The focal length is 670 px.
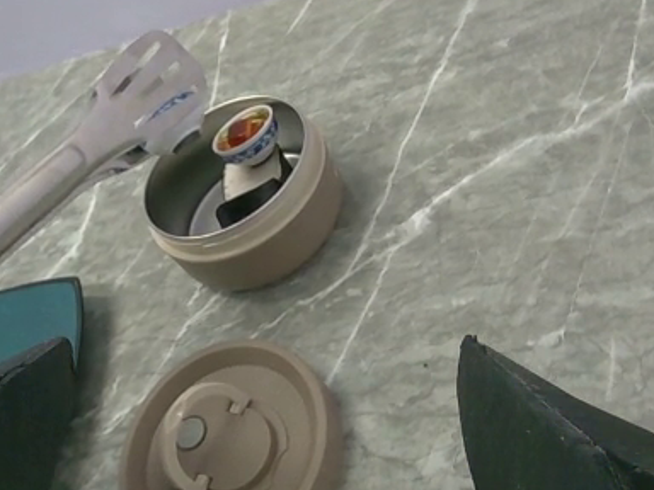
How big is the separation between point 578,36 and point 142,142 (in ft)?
0.889

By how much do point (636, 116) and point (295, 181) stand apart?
18.4 centimetres

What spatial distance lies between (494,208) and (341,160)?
0.365 feet

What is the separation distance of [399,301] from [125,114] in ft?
0.549

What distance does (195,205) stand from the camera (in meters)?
0.437

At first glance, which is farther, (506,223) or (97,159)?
(506,223)

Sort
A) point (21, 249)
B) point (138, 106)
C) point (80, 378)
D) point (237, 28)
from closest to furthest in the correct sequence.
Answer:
point (138, 106), point (80, 378), point (21, 249), point (237, 28)

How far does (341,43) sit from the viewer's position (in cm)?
51.4

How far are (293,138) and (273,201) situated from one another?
0.058 meters

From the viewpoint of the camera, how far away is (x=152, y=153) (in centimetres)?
33.5

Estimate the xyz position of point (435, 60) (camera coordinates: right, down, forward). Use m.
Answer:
(0.071, -0.123, 0.458)

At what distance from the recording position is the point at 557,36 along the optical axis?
42.8 centimetres

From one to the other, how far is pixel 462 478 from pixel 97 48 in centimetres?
57.8

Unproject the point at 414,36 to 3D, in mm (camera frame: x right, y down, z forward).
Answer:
(61, -146, 482)

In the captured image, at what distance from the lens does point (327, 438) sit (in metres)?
0.302

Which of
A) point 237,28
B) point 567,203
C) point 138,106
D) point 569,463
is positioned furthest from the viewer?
point 237,28

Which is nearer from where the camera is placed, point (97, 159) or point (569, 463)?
point (569, 463)

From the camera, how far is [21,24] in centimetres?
67.7

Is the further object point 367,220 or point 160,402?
point 367,220

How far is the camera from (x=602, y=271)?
0.320 m

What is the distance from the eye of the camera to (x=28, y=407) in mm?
121

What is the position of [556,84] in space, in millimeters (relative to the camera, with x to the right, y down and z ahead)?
(133, -94, 404)

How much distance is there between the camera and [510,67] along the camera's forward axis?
1.401 feet
